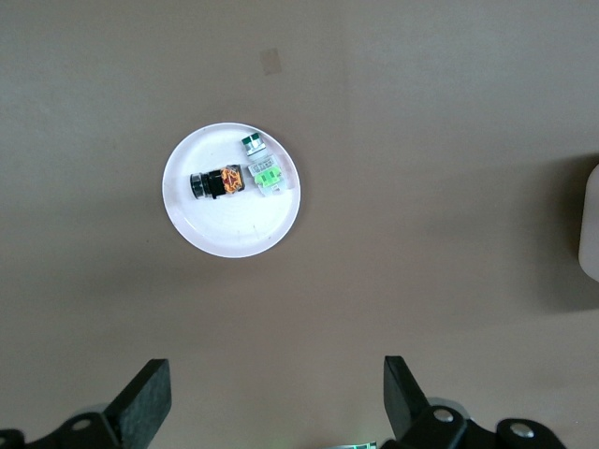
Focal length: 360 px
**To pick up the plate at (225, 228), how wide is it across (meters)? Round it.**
0.19 meters

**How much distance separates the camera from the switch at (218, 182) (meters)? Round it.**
0.47 meters

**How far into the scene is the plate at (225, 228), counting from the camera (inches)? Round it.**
20 inches

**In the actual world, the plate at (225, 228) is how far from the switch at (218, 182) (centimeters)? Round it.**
7 centimeters

